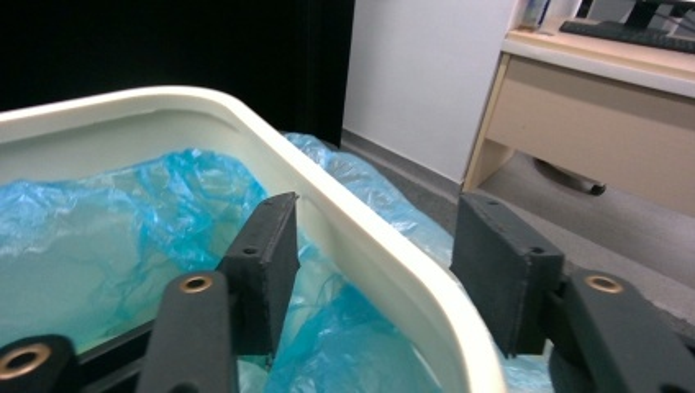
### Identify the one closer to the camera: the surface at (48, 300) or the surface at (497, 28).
The surface at (48, 300).

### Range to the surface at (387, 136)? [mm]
~1819 mm.

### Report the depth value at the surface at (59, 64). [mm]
~1032 mm.

